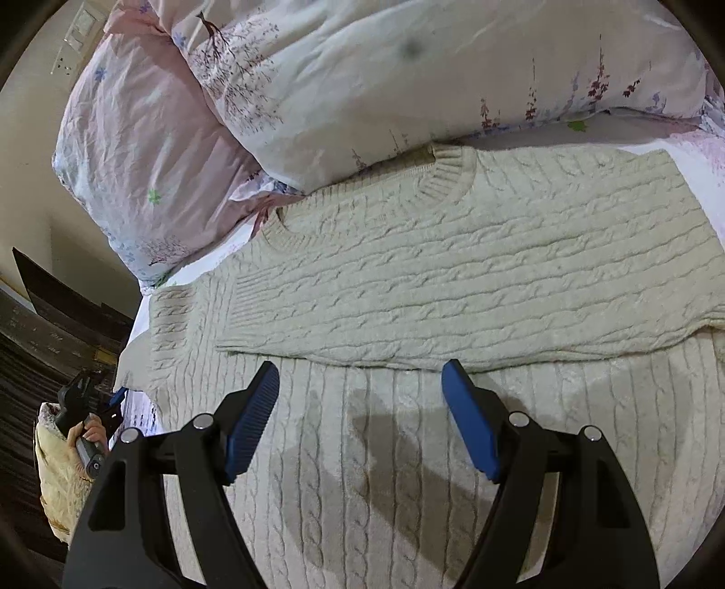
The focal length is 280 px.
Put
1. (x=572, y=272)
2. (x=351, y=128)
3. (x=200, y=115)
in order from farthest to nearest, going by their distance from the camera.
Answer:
(x=200, y=115) → (x=351, y=128) → (x=572, y=272)

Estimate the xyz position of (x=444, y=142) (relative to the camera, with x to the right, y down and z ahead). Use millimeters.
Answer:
(67, -125, 195)

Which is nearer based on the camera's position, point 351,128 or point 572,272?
point 572,272

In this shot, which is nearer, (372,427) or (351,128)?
(372,427)

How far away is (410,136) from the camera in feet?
0.628

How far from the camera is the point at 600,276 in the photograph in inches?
4.35

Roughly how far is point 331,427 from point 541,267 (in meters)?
0.149

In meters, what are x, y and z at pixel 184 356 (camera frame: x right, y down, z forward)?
(-0.197, 0.067, 0.261)

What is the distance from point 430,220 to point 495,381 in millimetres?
113

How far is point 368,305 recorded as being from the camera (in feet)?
0.578

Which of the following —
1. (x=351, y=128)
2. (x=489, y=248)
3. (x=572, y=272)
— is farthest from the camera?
(x=351, y=128)

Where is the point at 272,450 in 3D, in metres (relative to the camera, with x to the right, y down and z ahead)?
(-0.060, 0.104, 0.161)

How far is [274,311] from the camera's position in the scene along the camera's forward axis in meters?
0.220

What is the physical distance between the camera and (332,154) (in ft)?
0.713

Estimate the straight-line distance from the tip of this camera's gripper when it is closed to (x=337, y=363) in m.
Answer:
0.041

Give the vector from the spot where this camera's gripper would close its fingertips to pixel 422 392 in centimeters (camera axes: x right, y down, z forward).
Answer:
(3.0, 1.3, 0.6)

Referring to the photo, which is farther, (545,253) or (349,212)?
(349,212)

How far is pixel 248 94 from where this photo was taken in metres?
0.172

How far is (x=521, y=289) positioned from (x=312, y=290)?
0.144m

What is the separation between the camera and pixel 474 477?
0.102m

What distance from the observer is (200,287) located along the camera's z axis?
1.023ft

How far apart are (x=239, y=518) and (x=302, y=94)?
12.62 inches

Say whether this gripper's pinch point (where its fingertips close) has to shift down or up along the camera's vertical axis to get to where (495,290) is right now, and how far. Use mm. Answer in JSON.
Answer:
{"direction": "up", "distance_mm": 40}

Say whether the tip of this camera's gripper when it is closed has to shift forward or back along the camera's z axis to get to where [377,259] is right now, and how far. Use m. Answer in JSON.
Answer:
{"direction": "forward", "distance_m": 0.060}

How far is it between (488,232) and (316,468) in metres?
0.176

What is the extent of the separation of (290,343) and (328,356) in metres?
0.038

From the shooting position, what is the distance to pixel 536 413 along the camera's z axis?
10.2cm
